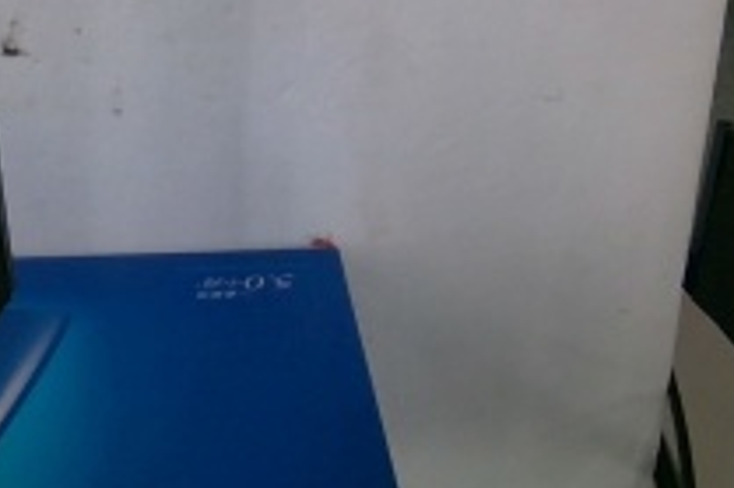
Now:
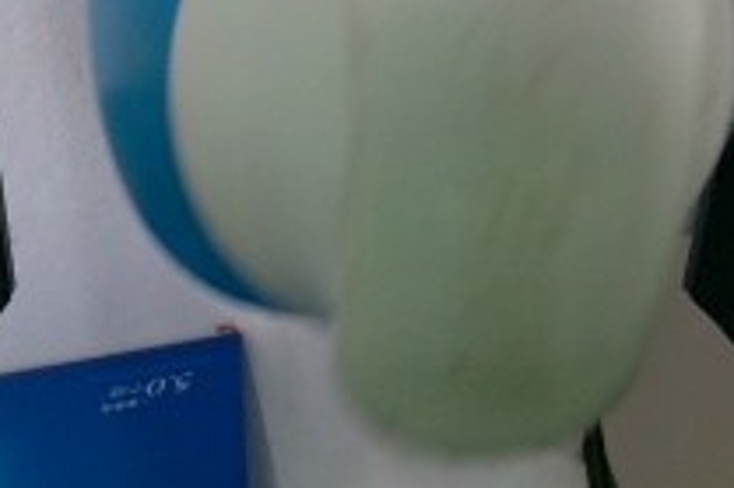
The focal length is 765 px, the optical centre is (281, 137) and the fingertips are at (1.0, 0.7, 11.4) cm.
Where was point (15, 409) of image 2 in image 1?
[102, 284]
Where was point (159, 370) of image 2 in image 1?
[257, 268]
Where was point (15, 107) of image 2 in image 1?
out of view
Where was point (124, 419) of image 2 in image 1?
[221, 309]
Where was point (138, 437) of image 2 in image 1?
[235, 328]
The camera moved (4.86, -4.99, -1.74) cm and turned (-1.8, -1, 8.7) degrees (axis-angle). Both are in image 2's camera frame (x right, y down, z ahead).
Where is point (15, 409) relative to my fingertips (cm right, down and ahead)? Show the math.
In image 1: (102, 284)
Lens distortion: small
Corrected for the turn = (102, 284) rotated by (1.8, 1, -8.7) degrees = (139, 283)
Shift in y = 283 - 409 = -126 px
Pixels from centre = 283 - 137 = 146 px
Depth = (focal length · move down - pixels from centre · move ahead) / shift = (765 · (-4.99) - 146 · (-1.74)) / (-126) = (-3817.35 - (-254.04)) / (-126) = -3563.31 / (-126) = 28.3 cm
Right of the camera = (x - centre x) · depth / focal length = (15 - 281) · 28.3 / 765 = -9.8 cm
Down from the camera = (y - centre y) · depth / focal length = (409 - 137) · 28.3 / 765 = 10.1 cm
From the fingertips = (right, down, depth) - fingertips = (-9.8, 10.1, 28.3) - (1.0, 0.7, 11.4) = (-10.8, 9.4, 16.9) cm
Is that point where the fingertips would close? no
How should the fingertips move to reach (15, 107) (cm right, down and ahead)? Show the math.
In image 1: out of view, so can't triangulate
Depth by eye ≈ 28.4 cm
Right of the camera = (x - centre x) · depth / focal length = (15 - 281) · 28.4 / 765 = -9.9 cm
Down from the camera = (y - centre y) · depth / focal length = (107 - 137) · 28.4 / 765 = -1.1 cm
From the fingertips = (right, down, depth) - fingertips = (-9.9, -1.1, 28.4) - (1.0, 0.7, 11.4) = (-10.9, -1.8, 17.0) cm
Is that point where the fingertips would close? no
